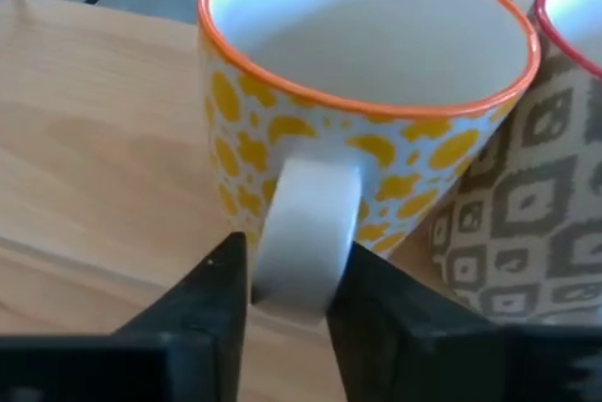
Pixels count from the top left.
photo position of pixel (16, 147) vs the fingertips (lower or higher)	Higher
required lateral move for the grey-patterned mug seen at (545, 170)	Right
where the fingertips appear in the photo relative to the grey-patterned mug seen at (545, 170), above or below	Below
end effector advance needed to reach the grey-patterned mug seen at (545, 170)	0.006m
